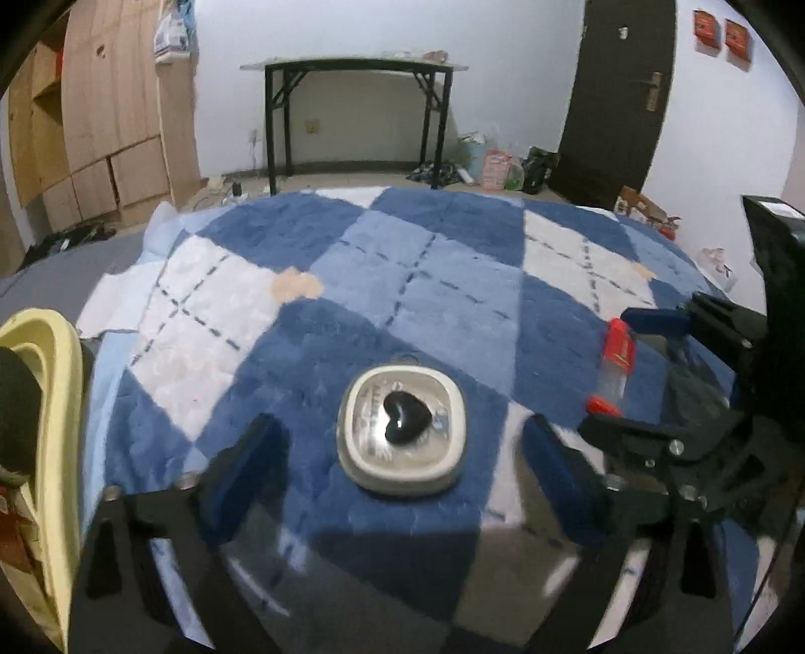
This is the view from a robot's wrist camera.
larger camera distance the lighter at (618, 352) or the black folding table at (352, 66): the black folding table
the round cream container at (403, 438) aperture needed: 42 mm
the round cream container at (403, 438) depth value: 92 mm
